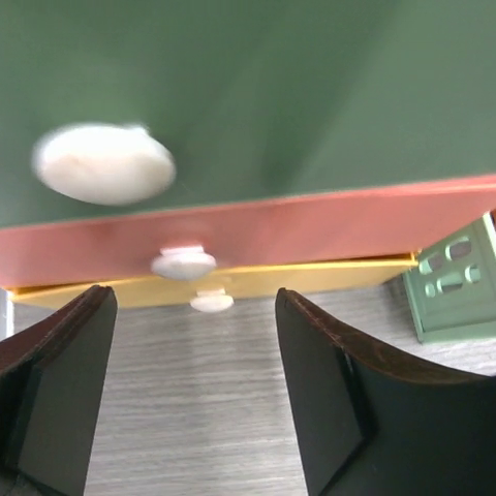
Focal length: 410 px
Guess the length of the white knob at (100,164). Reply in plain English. The object referred to as the white knob at (100,164) is roughly 0.023 meters long.
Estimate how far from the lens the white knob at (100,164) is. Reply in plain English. The range from the camera to the white knob at (100,164) is 0.064 meters.
